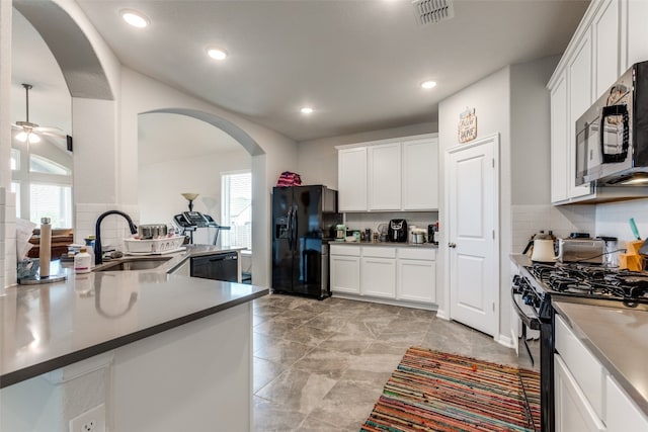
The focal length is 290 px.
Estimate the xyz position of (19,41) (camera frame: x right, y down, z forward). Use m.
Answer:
(-2.68, -1.53, 2.52)

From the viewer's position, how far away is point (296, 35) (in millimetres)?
2268

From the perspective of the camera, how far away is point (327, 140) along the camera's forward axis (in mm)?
5102

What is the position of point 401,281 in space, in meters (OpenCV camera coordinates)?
(1.05, 0.89, 3.88)

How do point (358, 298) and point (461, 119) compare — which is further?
point (358, 298)

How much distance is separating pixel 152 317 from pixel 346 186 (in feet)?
12.7

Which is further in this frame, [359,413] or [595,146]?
[359,413]

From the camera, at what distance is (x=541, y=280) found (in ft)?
4.75

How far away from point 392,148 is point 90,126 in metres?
3.46

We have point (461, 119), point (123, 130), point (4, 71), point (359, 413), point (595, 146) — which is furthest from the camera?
point (461, 119)

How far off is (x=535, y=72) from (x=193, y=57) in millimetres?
3067

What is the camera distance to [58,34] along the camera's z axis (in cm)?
199

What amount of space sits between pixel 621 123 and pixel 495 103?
177 cm

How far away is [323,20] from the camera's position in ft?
6.87

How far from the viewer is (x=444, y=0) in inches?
73.9

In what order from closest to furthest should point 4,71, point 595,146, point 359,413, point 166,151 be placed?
point 4,71 < point 595,146 < point 359,413 < point 166,151

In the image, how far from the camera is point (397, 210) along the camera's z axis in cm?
418

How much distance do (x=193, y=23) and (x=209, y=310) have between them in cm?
216

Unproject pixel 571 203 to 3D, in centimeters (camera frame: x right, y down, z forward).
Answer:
(193, -9, 223)

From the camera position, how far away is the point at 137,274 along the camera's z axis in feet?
5.19

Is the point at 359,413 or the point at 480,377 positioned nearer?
the point at 359,413

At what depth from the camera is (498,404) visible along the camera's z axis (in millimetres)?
1835

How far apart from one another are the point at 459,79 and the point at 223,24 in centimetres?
228
